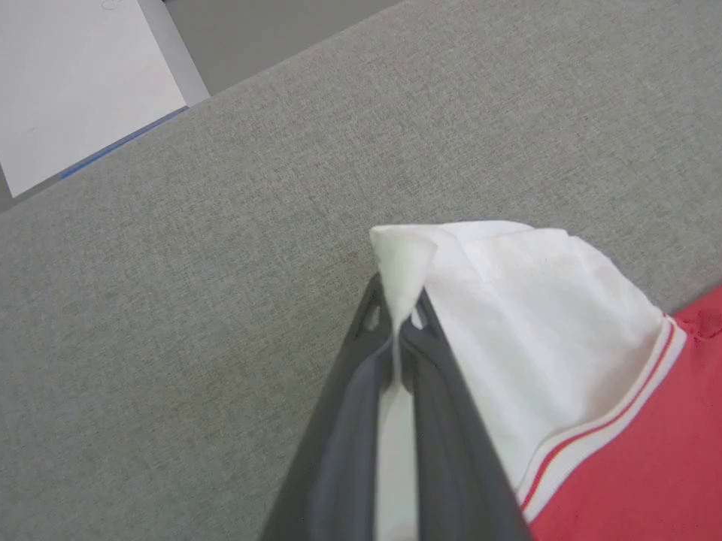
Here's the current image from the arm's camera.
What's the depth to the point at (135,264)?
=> Approximately 6.7 inches.
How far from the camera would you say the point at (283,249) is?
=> Around 6.5 inches.
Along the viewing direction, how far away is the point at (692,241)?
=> It's roughly 5.9 inches from the lens.
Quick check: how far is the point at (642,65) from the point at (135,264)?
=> That's roughly 10.1 inches.
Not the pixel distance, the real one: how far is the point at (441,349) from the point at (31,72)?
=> Somewhere around 24.1 inches.
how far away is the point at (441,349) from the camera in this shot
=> 3.0 inches or so.
